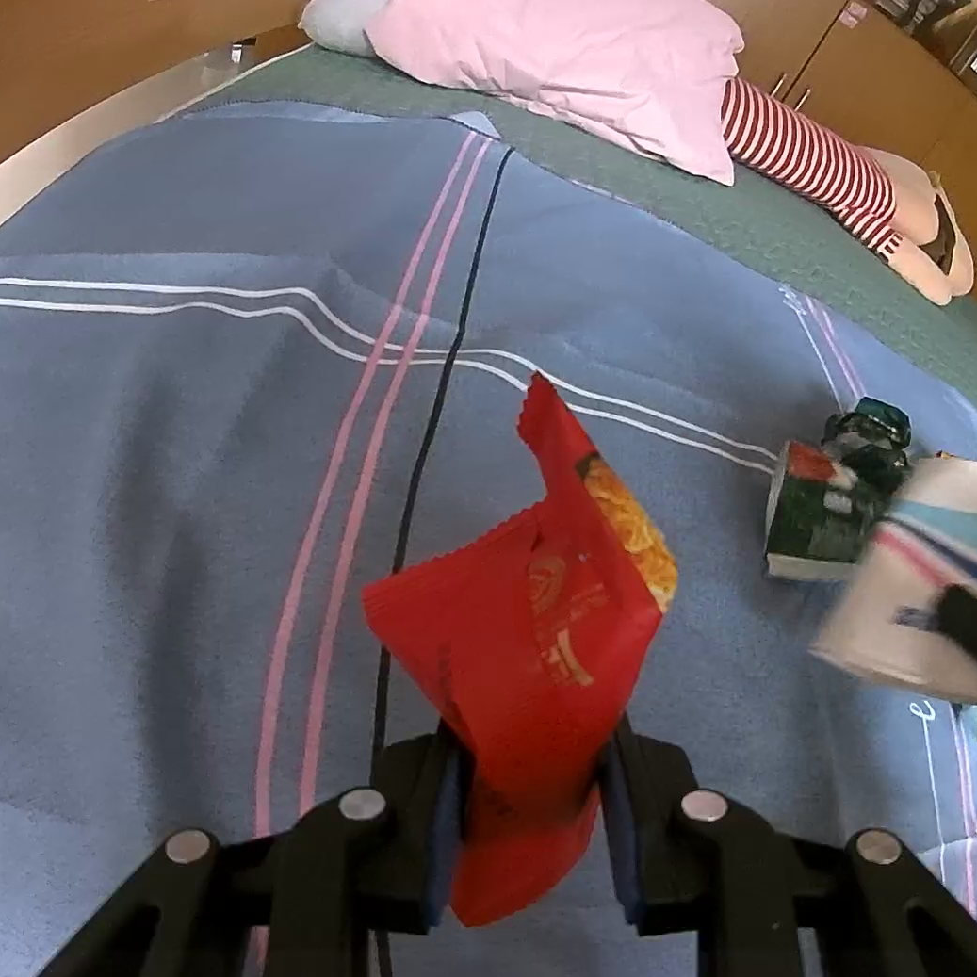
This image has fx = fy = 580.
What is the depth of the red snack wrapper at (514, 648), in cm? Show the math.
Actual size ≈ 4.5 cm
Opposite edges: (413, 679), (669, 603)
Size in pixels = √((669 - 413)² + (679 - 603)²) = 267 px
Distance = focal length · actual size / size in pixels = 580 · 4.5 / 267 = 9.8 cm
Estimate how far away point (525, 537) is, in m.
0.103
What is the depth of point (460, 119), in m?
0.381
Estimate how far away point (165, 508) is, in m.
0.173
